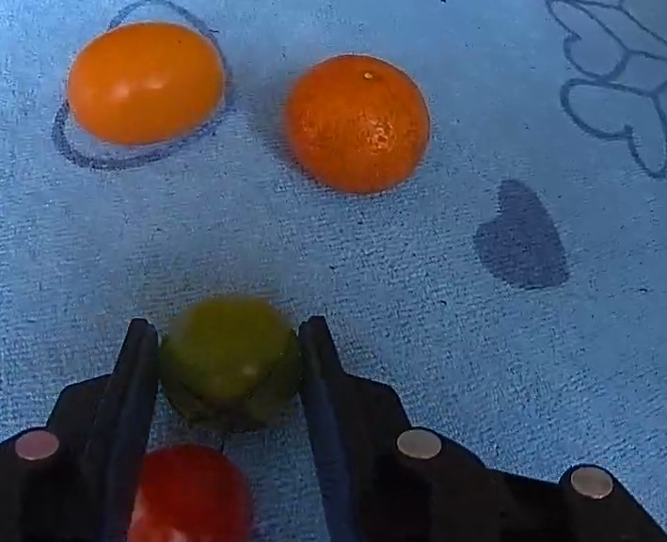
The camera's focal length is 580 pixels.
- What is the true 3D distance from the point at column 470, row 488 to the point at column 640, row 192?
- 14.9 centimeters.
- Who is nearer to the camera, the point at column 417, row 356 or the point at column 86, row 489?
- The point at column 86, row 489.
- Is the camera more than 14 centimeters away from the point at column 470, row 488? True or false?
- False.
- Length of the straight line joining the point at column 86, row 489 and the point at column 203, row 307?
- 5.2 centimeters.
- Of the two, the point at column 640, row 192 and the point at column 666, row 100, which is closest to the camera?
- The point at column 640, row 192.
